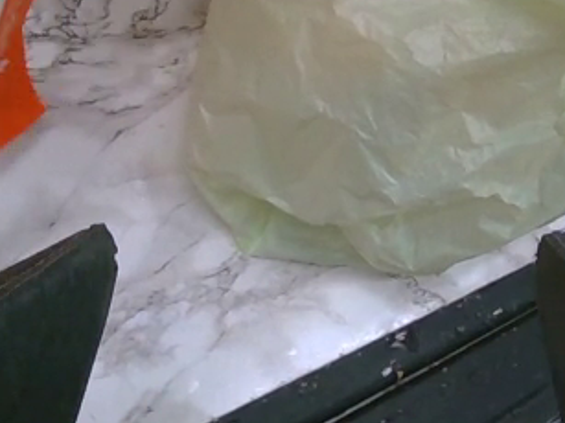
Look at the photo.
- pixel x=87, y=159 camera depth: 35.4 centimetres
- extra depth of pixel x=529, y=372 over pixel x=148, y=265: 7.2 centimetres
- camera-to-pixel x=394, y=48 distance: 26.0 centimetres
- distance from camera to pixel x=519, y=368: 42.6 centimetres
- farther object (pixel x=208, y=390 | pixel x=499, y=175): pixel x=208, y=390
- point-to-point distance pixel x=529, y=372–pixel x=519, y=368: 0.7 centimetres
